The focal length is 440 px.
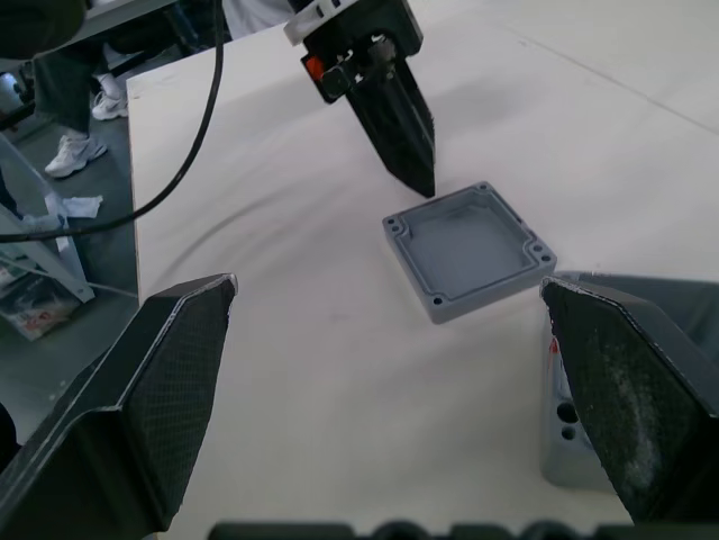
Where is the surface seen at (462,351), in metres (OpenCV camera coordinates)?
(0.051, 0.042, 0.219)

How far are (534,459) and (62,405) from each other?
17.4 centimetres

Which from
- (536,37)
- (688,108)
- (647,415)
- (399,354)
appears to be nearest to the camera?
(647,415)

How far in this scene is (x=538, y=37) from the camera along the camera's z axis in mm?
418

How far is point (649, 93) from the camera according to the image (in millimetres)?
323

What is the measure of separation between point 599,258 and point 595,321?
175 millimetres

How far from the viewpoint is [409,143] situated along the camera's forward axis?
0.25 meters

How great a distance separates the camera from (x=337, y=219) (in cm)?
30.6

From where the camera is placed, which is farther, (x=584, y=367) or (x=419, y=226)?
(x=419, y=226)

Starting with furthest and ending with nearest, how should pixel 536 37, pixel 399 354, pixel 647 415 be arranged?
1. pixel 536 37
2. pixel 399 354
3. pixel 647 415

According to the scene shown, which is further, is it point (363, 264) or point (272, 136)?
point (272, 136)

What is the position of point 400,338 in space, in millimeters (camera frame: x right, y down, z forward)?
(22, 38, 233)

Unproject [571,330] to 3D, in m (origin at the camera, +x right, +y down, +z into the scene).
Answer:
(0.045, 0.013, 0.092)

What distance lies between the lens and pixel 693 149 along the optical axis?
0.28 meters

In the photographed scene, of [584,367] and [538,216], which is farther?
[538,216]

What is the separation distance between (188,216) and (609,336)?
332 millimetres

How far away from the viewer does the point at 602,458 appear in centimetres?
7.8

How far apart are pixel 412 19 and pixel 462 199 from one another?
105mm

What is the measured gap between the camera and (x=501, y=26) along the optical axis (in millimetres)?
453

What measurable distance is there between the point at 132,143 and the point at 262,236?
25.7cm

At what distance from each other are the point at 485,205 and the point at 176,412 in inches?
9.35

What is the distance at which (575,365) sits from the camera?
9.0 centimetres

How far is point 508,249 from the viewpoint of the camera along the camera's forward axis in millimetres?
249
